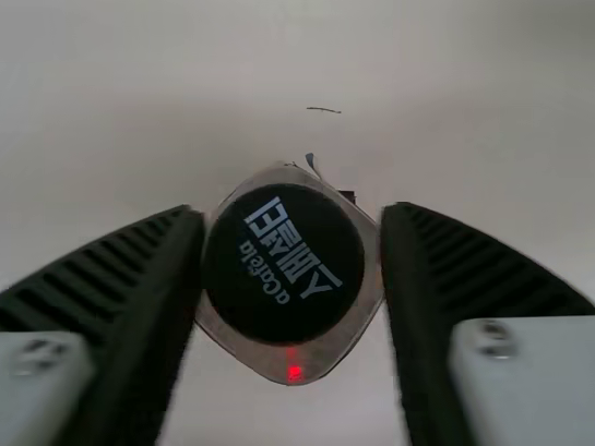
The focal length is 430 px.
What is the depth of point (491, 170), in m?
0.275
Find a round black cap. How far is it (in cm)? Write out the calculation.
Pixel: (283, 272)
Opposite edges: (273, 344), (295, 185)
Size in pixels = √((295 − 273)² + (344 − 185)²) = 161 px
Real size ≈ 4.0 cm
Distance = focal length × real size / size in pixels = 430 × 4.0 / 161 = 10.7 cm
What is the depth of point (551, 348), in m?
0.065
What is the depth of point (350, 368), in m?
0.243
